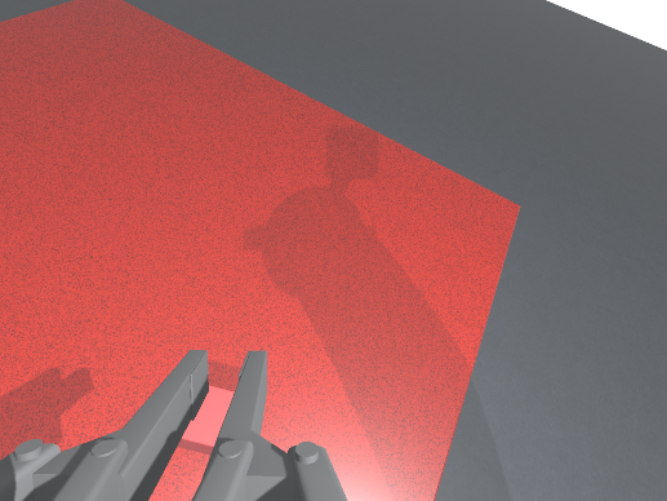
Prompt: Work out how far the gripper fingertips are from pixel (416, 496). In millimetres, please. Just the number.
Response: 333

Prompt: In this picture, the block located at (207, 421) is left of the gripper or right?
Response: left

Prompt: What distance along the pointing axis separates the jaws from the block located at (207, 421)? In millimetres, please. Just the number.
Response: 181

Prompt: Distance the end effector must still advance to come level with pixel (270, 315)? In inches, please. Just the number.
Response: 12.1

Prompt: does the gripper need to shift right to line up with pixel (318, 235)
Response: Yep.

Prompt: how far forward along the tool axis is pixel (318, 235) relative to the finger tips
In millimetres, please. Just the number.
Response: 406

